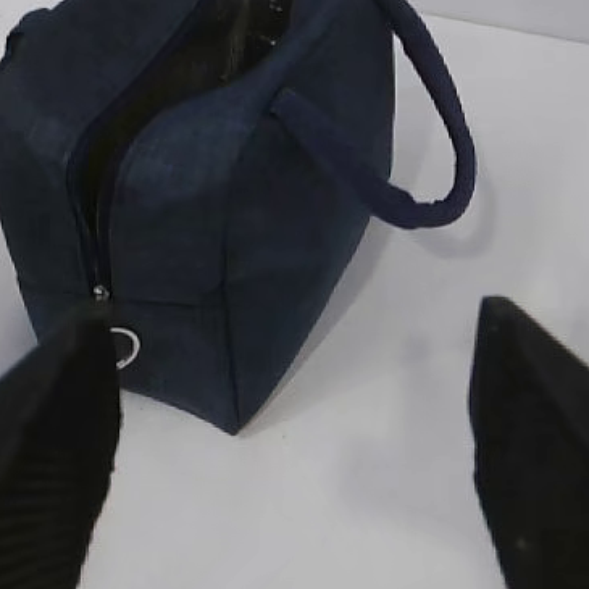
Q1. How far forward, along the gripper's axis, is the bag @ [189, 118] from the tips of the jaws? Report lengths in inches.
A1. ~7.7 inches

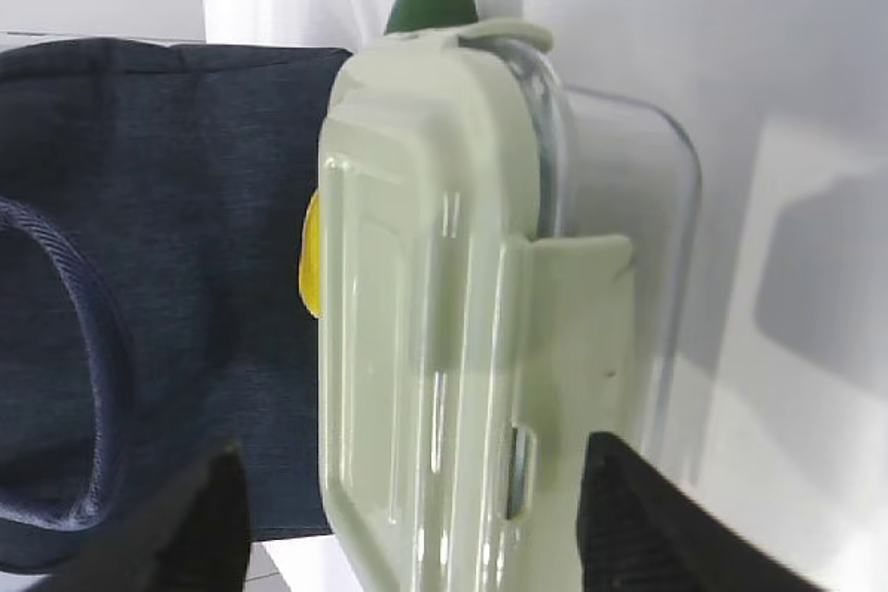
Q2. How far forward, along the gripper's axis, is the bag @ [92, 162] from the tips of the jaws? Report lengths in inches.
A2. ~8.4 inches

